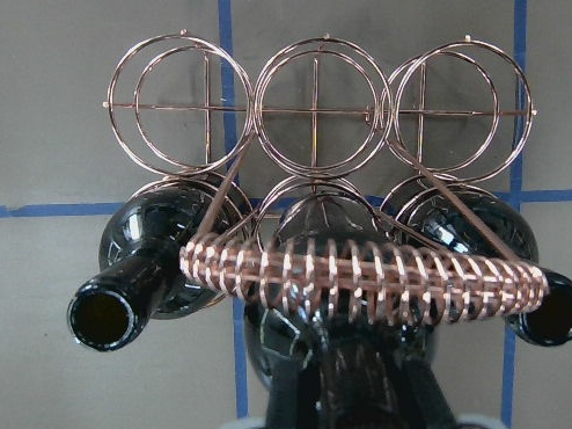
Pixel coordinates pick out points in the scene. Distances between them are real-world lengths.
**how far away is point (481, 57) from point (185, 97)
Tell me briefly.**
Close to 242 mm.

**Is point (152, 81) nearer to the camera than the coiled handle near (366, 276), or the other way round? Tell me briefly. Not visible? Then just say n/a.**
The coiled handle near (366, 276) is nearer the lens.

